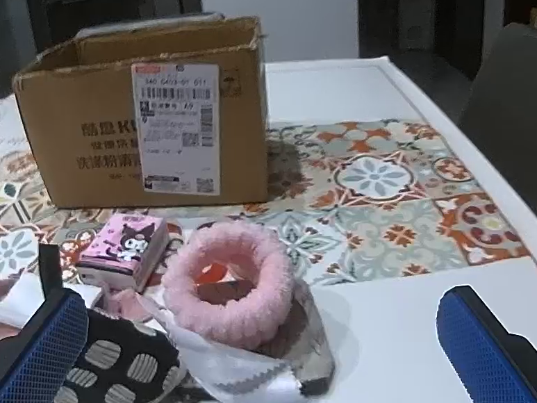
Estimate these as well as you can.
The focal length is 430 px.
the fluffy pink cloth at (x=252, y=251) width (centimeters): 6.9
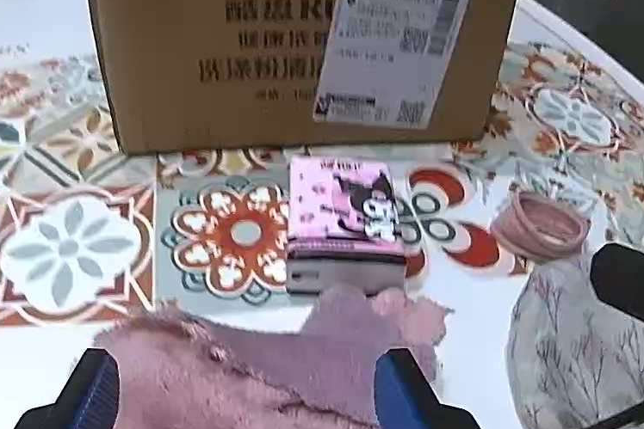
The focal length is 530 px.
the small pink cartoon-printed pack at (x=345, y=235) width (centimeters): 4.7
